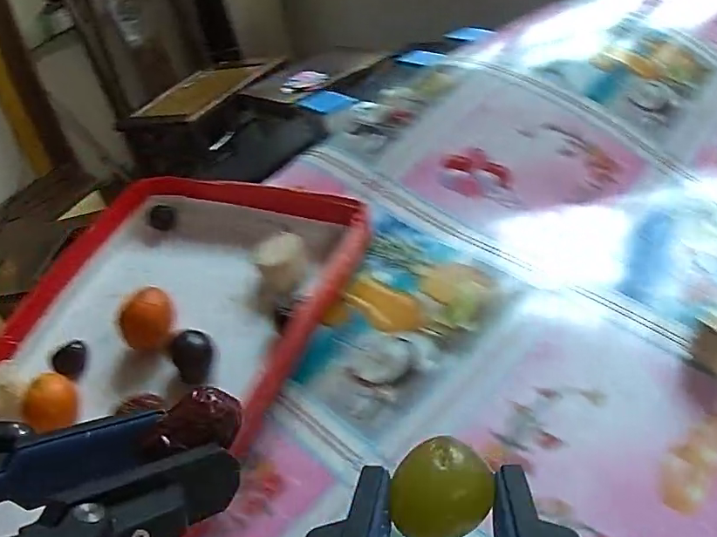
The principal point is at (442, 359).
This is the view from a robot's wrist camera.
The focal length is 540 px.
xyz of the date relative to the camera, in meters, axes x right, y down, z forward.
-0.061, 0.017, 0.132
